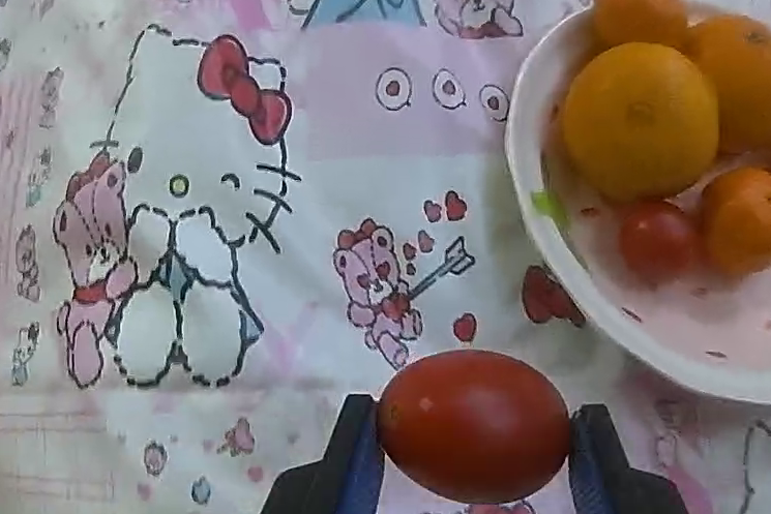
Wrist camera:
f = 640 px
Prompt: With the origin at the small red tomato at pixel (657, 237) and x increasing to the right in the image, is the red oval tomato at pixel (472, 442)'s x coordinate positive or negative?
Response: negative

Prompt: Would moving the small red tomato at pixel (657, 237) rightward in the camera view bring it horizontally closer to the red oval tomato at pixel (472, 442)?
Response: no

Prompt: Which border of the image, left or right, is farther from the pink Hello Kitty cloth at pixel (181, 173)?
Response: right

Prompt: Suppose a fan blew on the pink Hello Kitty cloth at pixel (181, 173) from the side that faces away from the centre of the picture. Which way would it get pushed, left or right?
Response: right

